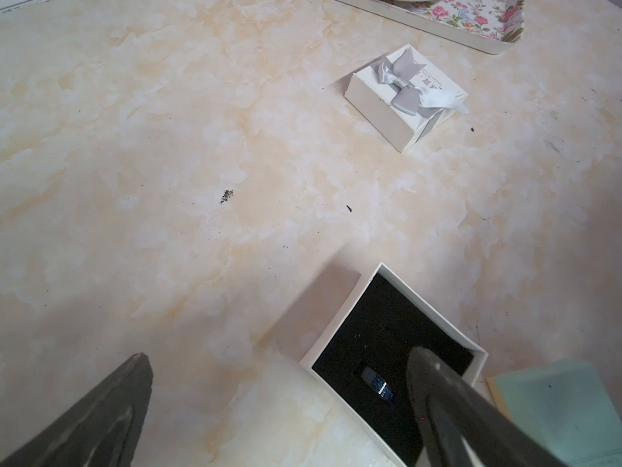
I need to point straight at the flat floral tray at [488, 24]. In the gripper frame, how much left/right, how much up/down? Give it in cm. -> 25.1 centimetres right, 13.5 centimetres up.
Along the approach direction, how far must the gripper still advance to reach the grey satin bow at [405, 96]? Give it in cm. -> Approx. 18.4 centimetres.
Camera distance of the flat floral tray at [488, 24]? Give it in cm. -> Approx. 31.8 centimetres.
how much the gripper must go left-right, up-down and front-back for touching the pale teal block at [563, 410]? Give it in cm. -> 15.4 centimetres right, 6.5 centimetres down, 2.2 centimetres forward.
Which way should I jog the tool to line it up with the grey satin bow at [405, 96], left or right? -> Right.
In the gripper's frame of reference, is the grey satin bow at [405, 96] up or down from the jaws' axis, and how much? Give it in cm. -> 6.9 centimetres up.
